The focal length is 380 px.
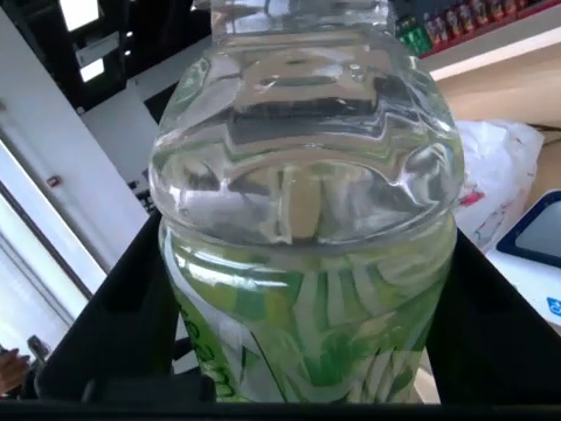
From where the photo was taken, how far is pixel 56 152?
2805 mm

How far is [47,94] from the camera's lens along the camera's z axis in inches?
107.96

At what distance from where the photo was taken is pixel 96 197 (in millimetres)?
2933

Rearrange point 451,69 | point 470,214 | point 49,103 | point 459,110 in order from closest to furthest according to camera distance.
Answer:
point 470,214
point 451,69
point 459,110
point 49,103

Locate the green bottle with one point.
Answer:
[309, 234]

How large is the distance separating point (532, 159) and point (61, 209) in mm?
3103

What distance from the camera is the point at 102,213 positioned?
296.2 centimetres

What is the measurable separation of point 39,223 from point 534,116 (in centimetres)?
312.8

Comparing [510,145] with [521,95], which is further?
[521,95]

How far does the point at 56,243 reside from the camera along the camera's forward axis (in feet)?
9.42

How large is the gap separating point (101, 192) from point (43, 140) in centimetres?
54.7

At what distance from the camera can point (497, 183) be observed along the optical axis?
54.0cm

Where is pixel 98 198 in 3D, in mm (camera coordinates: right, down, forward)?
(-1428, -95, 2939)

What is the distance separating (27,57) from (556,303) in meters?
3.33

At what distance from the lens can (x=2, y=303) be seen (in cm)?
275.5

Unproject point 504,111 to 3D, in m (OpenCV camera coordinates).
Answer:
(0.415, -0.184, 0.724)

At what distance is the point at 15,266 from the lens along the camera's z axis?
281.0cm

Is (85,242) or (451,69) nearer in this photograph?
(451,69)
